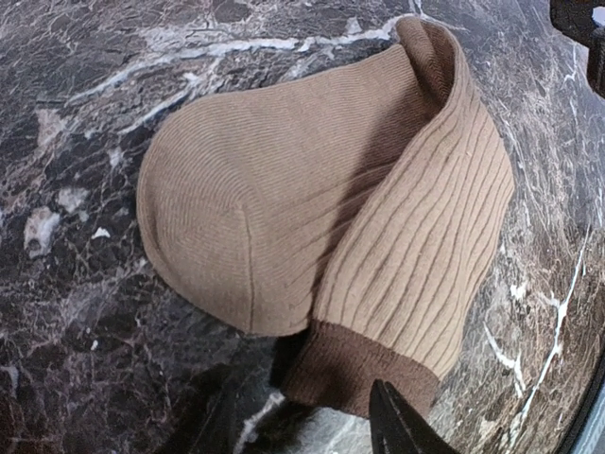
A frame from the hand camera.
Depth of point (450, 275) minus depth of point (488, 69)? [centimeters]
-5.6
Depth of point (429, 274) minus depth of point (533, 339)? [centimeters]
-4.3
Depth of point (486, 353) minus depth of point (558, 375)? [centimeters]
-2.8
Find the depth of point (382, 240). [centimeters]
10.7
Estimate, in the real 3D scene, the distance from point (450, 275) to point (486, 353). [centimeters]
6.4
